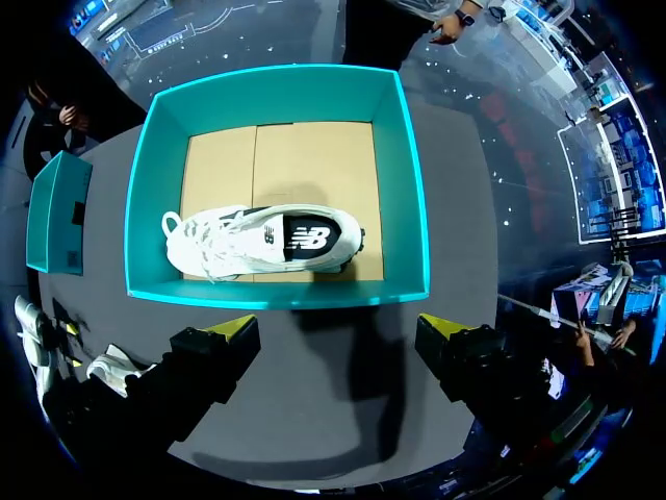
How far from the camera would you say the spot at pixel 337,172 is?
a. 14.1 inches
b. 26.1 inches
a.

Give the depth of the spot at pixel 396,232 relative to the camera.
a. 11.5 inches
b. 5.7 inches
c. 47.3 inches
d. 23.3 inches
a.

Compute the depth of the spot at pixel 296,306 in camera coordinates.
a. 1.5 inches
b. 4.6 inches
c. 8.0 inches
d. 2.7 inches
c.

